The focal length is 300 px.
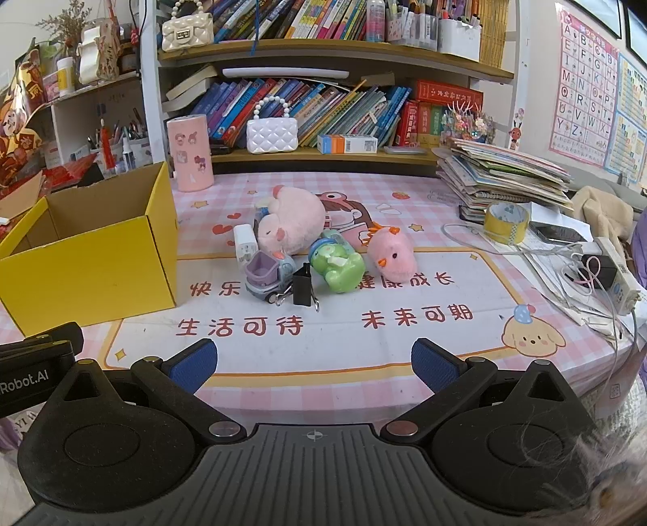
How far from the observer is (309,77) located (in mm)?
646

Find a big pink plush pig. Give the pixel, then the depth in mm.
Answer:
(293, 220), 377 mm

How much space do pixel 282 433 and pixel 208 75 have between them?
2.634 feet

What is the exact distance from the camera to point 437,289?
0.356 metres

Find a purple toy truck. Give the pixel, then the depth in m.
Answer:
(269, 274), 0.315 m

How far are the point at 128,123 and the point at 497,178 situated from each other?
107.3 cm

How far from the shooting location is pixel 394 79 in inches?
28.00

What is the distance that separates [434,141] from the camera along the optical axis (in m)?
0.797

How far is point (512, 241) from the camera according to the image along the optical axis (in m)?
0.440

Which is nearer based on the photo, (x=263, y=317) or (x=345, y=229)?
(x=263, y=317)

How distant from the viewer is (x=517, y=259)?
0.412m

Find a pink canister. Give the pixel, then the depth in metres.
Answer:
(189, 151), 0.555 metres

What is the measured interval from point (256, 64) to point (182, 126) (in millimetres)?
294

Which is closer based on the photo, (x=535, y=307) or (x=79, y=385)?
(x=79, y=385)

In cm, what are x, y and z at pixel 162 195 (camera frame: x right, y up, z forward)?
(-19.7, 9.7, 35.2)

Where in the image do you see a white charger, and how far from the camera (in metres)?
(245,244), 0.353 metres

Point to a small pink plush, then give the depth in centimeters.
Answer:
[392,253], 34.8 centimeters

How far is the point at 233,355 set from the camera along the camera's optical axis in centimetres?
27.2

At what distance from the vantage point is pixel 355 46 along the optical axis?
55.4 centimetres

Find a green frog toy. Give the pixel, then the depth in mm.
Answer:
(337, 265), 328 mm

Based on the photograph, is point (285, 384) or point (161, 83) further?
point (161, 83)

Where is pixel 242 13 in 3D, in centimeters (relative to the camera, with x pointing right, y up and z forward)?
(-17.0, 60.9, 51.1)

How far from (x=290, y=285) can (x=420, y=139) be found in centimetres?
68.9
